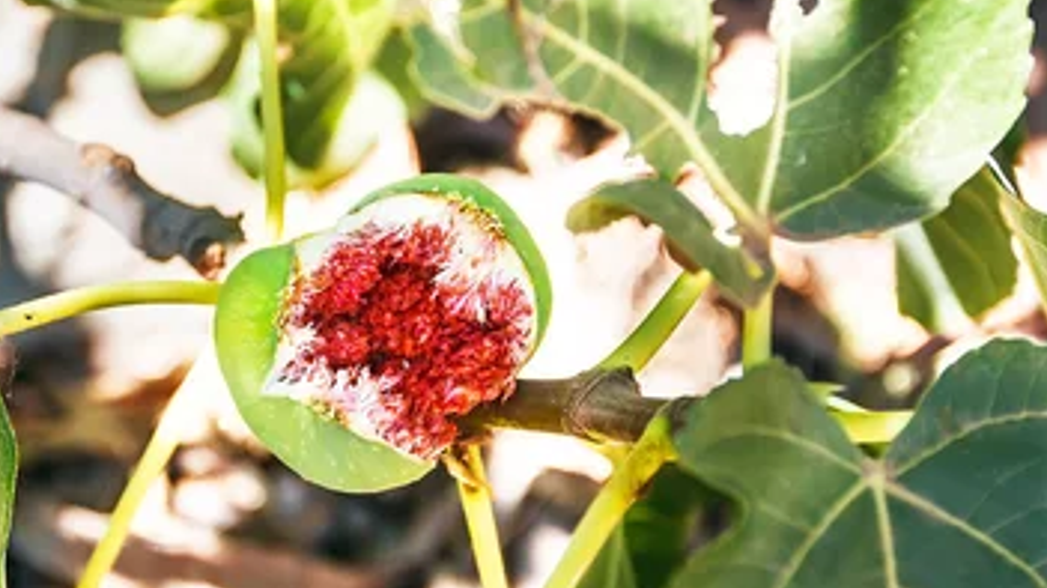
(1) 20 centimeters — is the green stem located at column 269, row 73 closer than that to the camera?
Solution: no
(2) From where this photo was taken, how far away is the fig stem located at column 123, row 523? In centimeters, please.
Solution: 32.4 centimeters
(3) Checking: how far is the green leaf located at column 648, row 25 from my camera right now? In centimeters, please.
Solution: 28.5 centimeters
